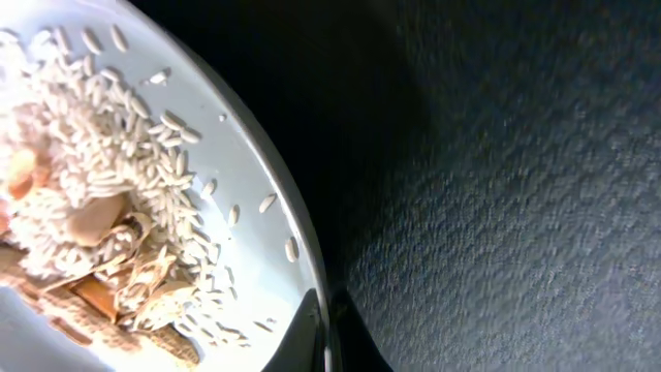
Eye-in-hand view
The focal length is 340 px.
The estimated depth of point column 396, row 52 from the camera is 7.6 cm.
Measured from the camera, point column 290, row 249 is 10.1 cm away.
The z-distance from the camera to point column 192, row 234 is 11.1 cm.
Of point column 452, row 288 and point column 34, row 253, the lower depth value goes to point column 452, row 288.
